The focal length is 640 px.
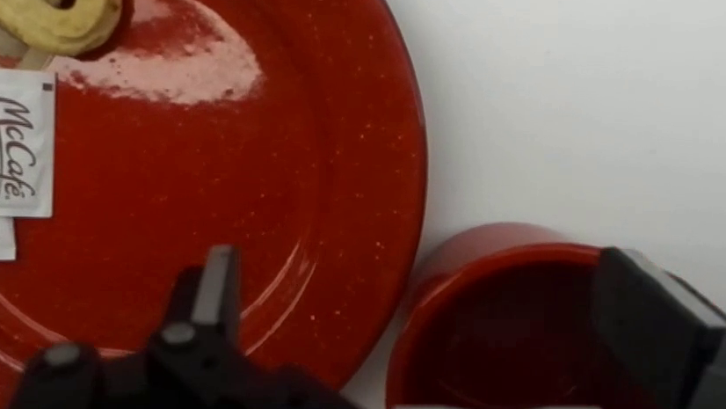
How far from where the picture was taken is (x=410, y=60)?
0.26 meters

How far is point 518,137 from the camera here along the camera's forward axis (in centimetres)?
25.9

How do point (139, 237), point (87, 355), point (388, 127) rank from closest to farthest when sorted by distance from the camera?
1. point (87, 355)
2. point (388, 127)
3. point (139, 237)

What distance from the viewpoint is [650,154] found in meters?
0.26

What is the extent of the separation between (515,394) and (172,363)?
194 millimetres

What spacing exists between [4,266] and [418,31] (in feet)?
0.68

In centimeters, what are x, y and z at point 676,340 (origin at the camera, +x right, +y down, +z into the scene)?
(6.2, 2.7, 13.7)

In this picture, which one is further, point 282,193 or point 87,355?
point 282,193

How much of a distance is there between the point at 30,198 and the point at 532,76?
21.4 cm

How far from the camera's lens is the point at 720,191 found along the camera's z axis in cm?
25.7

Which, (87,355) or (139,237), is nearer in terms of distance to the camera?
(87,355)

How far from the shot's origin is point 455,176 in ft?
0.86

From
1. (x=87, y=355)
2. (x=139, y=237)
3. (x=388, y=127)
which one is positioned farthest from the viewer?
(x=139, y=237)

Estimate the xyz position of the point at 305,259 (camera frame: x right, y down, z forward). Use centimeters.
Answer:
(-2.4, 2.2, 26.4)

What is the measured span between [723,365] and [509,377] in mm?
161

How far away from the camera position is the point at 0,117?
0.26 metres

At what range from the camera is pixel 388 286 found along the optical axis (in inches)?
9.89

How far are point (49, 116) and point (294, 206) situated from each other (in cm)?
11.3

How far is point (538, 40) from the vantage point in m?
0.25

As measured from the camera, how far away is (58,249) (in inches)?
10.74

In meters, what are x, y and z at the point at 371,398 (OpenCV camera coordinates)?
(0.003, 0.082, 0.276)

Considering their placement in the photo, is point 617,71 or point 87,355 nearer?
point 87,355
